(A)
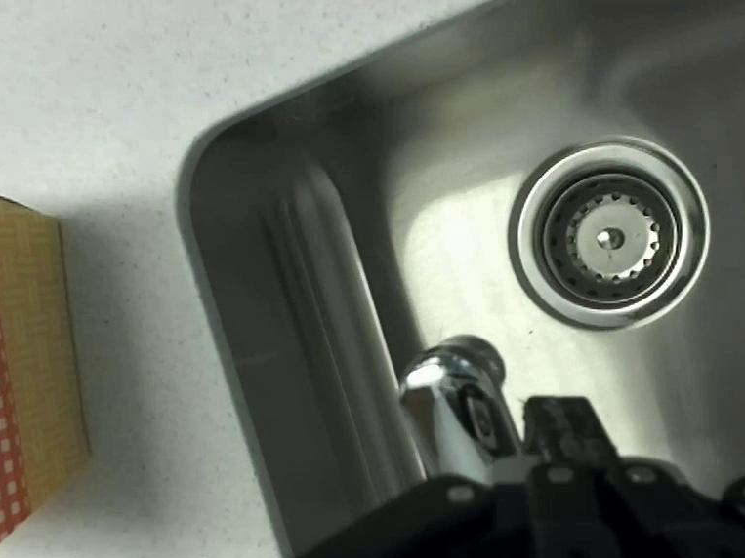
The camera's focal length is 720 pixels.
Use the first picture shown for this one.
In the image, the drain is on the right.
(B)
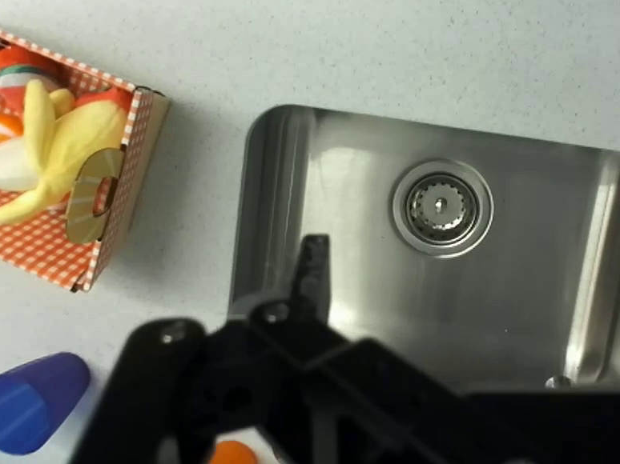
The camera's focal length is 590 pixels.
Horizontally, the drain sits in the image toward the right.
